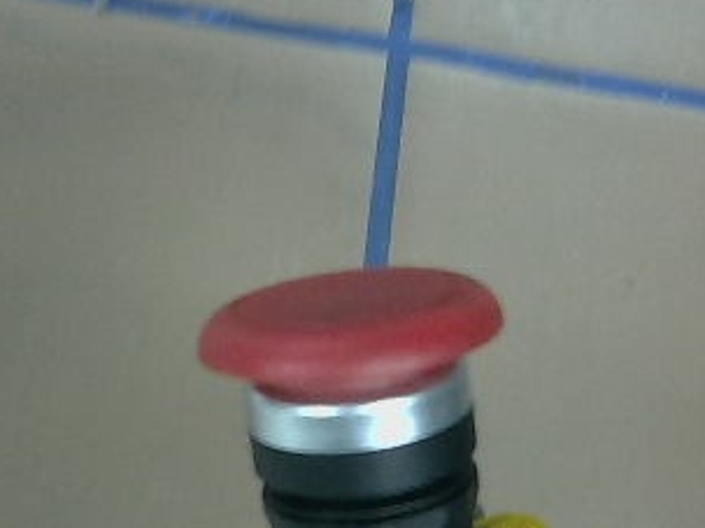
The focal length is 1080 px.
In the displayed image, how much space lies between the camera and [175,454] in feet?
1.343

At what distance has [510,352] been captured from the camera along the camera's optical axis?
44.6 cm

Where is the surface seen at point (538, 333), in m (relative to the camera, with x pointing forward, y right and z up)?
(0.451, 0.077, -0.029)

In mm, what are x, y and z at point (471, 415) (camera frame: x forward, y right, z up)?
(140, 15, -20)

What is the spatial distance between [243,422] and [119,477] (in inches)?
2.03

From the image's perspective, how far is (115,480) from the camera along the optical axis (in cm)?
40.2

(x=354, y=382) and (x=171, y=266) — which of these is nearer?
(x=354, y=382)

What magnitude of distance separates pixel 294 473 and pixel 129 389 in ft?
0.962

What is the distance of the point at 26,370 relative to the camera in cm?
41.2

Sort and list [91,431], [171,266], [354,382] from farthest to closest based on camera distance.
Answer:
[171,266] > [91,431] > [354,382]

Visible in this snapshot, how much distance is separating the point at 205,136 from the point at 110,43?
0.060 metres

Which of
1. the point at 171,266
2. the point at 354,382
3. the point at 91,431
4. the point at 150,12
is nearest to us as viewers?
the point at 354,382

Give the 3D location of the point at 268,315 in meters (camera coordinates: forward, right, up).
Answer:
(0.137, -0.011, -0.007)

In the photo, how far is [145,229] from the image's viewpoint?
44.0 centimetres

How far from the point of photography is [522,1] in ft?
1.670

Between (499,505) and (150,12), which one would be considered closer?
(499,505)

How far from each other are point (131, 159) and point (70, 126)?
0.029 meters

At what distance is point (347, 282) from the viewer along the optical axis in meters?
0.147

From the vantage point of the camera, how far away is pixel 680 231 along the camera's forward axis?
1.570 ft

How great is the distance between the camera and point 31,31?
46.5 cm

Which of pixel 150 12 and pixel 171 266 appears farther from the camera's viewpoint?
pixel 150 12

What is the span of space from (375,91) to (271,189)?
0.222ft

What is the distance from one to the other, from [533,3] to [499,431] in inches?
8.05
